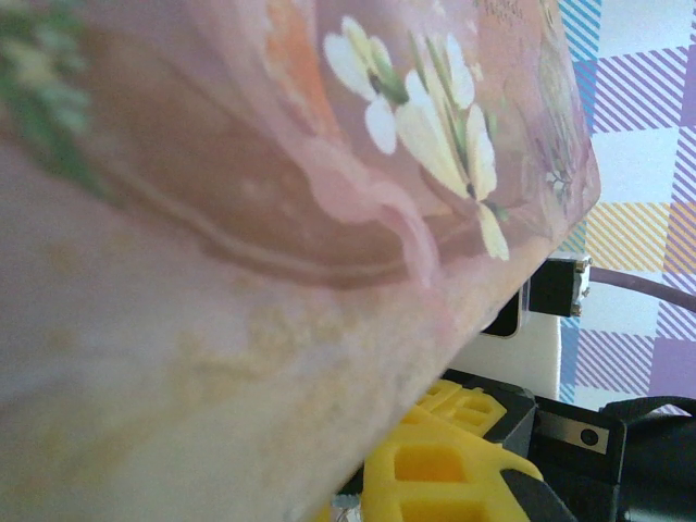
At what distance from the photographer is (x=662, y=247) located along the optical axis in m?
0.529

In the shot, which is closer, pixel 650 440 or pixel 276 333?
pixel 276 333

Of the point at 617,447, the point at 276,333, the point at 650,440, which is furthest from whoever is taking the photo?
the point at 650,440

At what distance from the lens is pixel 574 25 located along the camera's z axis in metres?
0.519

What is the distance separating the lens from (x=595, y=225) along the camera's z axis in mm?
557

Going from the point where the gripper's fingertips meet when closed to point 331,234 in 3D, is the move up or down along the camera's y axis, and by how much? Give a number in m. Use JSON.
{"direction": "up", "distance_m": 0.039}

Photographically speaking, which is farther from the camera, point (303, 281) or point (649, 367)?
point (649, 367)

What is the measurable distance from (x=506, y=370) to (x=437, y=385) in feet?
0.119

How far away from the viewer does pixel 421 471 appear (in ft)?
0.231

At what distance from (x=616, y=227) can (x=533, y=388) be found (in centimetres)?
47.2

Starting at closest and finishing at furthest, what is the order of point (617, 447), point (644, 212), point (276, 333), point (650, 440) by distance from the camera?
point (276, 333) → point (617, 447) → point (650, 440) → point (644, 212)

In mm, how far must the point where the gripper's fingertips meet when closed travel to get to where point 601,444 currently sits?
121

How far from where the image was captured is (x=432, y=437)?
72mm

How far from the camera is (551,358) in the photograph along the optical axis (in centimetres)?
17.2

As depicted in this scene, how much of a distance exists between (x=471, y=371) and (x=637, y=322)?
0.505 meters

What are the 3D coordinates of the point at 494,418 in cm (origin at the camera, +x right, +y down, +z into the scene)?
(5.0, 5.1, 13.8)

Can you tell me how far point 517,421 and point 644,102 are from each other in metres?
0.536

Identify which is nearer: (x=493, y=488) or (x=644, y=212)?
(x=493, y=488)

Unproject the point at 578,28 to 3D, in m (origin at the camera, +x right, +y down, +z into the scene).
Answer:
(0.290, -0.287, 0.518)

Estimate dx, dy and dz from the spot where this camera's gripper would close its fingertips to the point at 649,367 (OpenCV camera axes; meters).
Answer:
(0.412, 0.105, 0.474)

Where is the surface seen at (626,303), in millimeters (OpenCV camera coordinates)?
(378, 55, 561)

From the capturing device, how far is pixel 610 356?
58.5 cm

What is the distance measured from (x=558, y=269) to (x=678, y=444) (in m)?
0.114

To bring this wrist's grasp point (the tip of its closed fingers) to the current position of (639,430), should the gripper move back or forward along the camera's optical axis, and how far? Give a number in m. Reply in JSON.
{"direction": "forward", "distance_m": 0.117}

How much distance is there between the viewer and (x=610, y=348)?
1.912 ft

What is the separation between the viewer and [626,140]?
52.1 centimetres

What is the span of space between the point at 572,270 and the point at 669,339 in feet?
1.690
